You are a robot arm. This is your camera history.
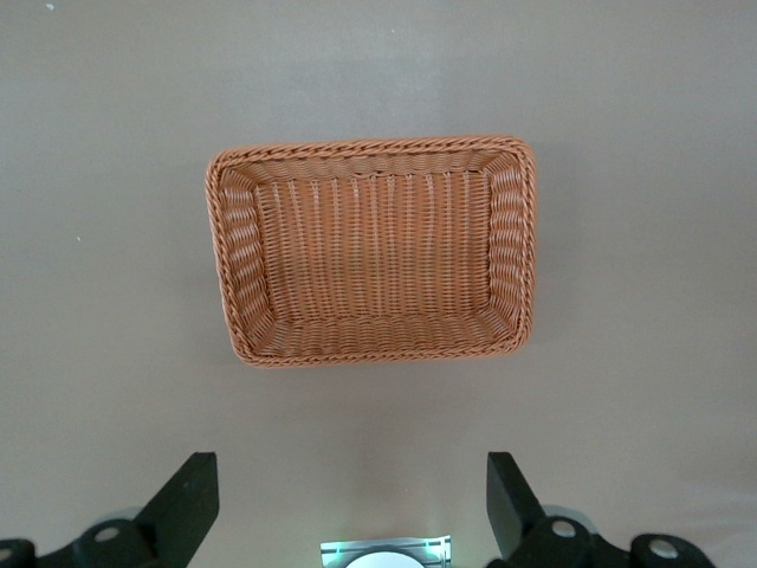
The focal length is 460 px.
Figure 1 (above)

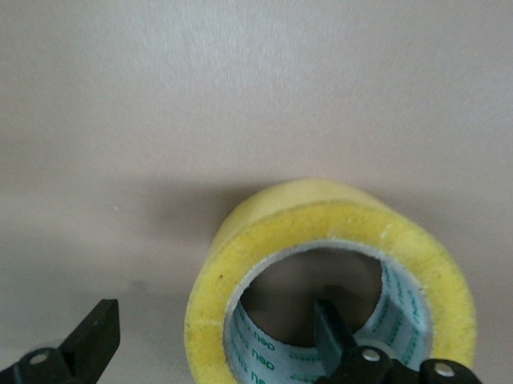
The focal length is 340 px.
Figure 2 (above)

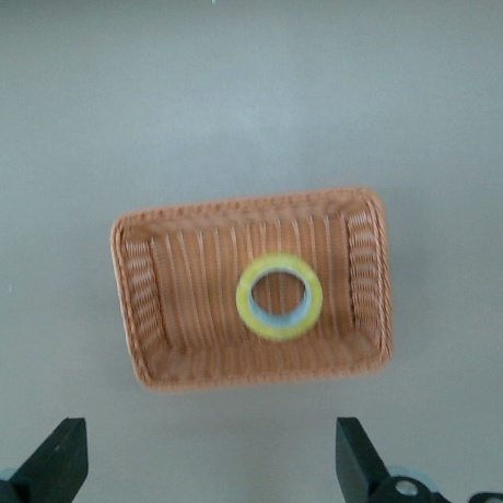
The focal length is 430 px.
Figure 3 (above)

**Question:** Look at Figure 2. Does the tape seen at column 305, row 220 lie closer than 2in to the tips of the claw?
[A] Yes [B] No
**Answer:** B

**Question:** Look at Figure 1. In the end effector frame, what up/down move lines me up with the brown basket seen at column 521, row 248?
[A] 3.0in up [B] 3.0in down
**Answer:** A

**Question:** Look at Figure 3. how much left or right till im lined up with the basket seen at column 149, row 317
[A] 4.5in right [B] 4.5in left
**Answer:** B

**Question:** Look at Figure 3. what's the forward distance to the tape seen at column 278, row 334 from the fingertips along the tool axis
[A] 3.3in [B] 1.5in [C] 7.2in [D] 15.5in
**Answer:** D

